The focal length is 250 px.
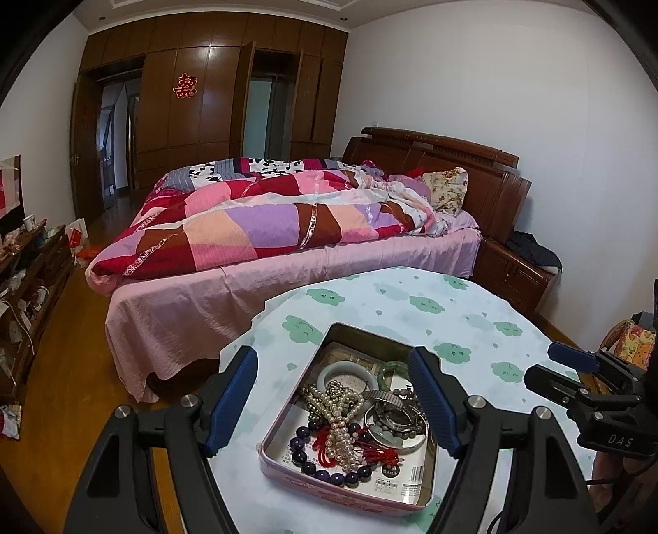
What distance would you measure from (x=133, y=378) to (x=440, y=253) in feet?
4.843

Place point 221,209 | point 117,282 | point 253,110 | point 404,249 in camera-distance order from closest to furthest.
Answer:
point 117,282
point 221,209
point 404,249
point 253,110

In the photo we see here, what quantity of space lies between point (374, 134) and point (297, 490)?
9.409 feet

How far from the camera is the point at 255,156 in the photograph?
136.35 inches

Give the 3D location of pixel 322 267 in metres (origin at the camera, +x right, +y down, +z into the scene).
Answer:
(-0.032, -0.057, 0.901)

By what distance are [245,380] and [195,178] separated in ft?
5.264

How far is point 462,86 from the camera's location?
1447mm

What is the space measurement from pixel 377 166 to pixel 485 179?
111.6 cm

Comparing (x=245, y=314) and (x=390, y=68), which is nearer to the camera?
(x=245, y=314)

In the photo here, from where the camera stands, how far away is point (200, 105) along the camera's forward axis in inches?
82.98

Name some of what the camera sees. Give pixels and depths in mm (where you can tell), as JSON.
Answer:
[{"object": "purple bead bracelet", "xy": [325, 473]}, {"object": "table", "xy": [473, 325], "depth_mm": 416}, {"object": "pale bangle", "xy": [346, 376]}, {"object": "pearl strand", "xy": [337, 415]}]

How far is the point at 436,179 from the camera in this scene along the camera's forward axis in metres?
1.611

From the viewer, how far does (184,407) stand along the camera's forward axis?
6.9 cm

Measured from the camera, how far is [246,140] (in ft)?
10.648

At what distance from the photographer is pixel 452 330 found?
40.1cm

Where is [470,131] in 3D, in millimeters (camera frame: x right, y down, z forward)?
(1131, -1239, 1559)

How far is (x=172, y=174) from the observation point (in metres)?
1.443
